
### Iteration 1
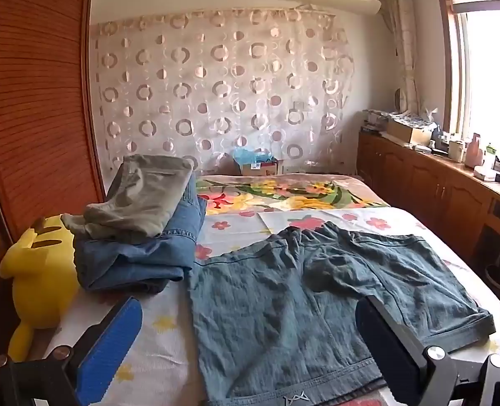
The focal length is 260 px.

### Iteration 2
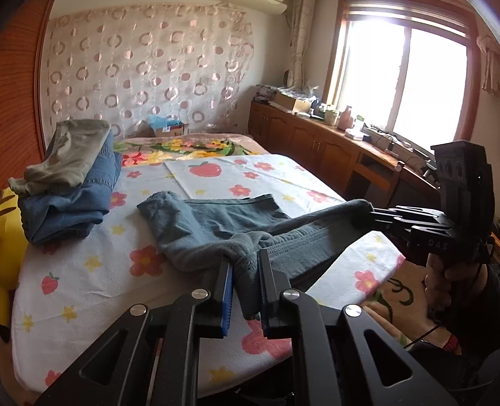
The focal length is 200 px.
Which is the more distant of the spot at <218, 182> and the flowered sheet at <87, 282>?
The spot at <218, 182>

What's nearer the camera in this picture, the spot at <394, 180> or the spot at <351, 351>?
The spot at <351, 351>

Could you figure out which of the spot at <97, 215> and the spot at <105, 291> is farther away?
The spot at <97, 215>

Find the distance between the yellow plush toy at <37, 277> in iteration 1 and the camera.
41.0 cm

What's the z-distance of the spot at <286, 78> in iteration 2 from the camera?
202.7 cm

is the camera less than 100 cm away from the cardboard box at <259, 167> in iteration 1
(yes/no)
No

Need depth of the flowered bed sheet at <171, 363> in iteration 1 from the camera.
22.3 cm

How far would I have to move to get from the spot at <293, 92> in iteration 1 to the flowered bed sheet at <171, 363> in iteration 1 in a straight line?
217.9 cm

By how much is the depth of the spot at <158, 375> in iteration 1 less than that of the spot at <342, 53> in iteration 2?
128.6 cm

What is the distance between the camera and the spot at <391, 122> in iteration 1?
181.7 cm

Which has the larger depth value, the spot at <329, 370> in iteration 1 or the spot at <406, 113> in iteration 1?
The spot at <406, 113> in iteration 1

